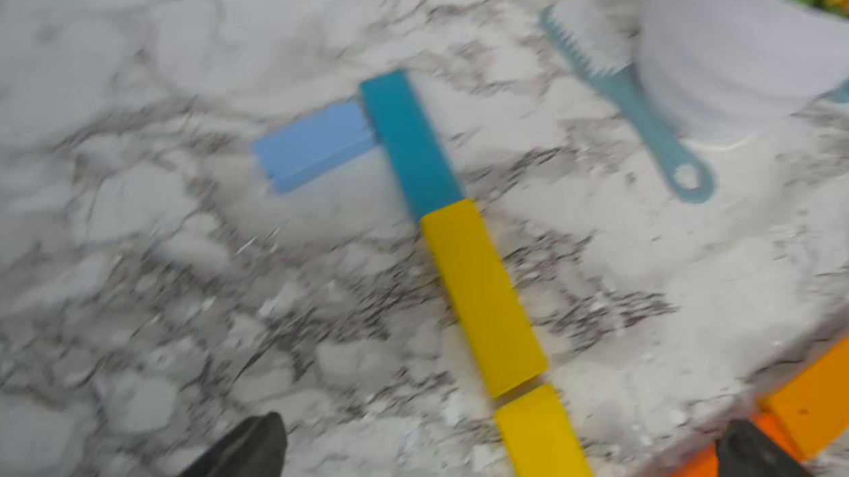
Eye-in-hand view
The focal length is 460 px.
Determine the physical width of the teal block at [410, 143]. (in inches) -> About 1.1 in.
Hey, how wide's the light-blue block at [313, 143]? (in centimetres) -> Roughly 3.1 cm.
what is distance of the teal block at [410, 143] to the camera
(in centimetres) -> About 25.6 cm.
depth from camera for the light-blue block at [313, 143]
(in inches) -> It's 9.8 in away.
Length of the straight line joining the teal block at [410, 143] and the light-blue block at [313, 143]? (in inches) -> About 2.0 in, straight-line.
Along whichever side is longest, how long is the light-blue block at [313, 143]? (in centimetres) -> 5.9 cm, roughly.
